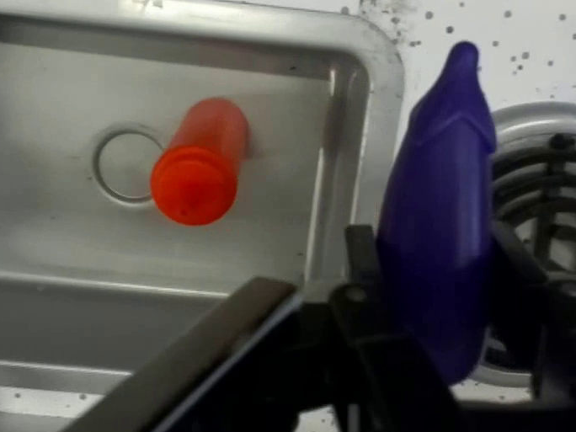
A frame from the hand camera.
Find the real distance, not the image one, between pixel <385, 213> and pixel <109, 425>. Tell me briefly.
Straight-line distance, pixel <385, 213> to pixel <109, 425>: 8.4 cm.
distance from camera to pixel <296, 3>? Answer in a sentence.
The distance from the camera to pixel <296, 3> comes out to 24.1 cm.
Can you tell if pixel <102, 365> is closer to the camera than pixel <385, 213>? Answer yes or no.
no
